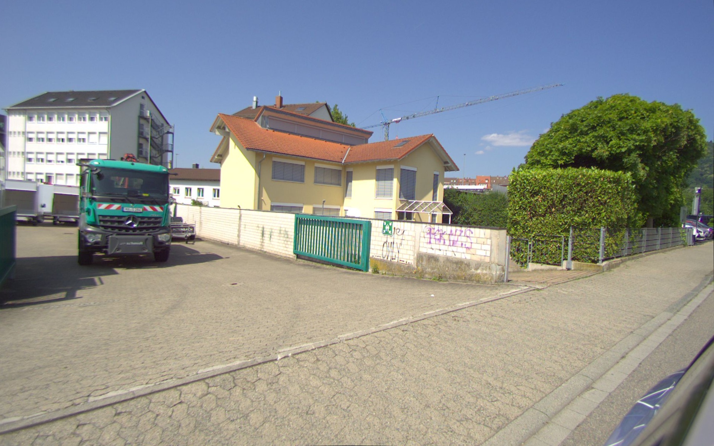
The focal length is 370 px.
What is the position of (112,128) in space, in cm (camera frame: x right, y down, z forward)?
(-3657, -1328, 5633)

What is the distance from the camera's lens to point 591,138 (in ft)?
39.3

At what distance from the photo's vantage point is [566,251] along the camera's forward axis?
10.9 metres

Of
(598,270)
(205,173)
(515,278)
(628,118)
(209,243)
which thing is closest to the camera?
(515,278)

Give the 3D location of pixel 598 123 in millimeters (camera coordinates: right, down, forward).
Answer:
(8134, -3020, 12195)

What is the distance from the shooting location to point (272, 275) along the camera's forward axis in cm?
1014

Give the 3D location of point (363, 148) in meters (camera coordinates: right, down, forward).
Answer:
(0.96, -5.90, 32.37)

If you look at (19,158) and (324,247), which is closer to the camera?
(324,247)

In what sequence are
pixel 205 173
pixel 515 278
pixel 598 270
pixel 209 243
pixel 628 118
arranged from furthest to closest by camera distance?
pixel 205 173, pixel 209 243, pixel 628 118, pixel 598 270, pixel 515 278

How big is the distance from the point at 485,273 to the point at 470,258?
485mm

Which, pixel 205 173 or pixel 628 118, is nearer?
pixel 628 118

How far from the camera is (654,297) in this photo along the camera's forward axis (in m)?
7.03

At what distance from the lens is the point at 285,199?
92.6 feet

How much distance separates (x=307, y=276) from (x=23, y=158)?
72346 mm

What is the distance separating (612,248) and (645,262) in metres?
1.88

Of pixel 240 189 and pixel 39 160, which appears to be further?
pixel 39 160

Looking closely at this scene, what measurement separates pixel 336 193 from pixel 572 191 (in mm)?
22159

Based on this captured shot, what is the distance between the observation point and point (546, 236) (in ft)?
37.2

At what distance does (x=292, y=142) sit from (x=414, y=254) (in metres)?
22.4

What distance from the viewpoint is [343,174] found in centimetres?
3181

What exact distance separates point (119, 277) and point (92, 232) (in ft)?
7.52

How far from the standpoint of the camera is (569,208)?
35.4 feet

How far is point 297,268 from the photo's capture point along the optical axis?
11910 millimetres
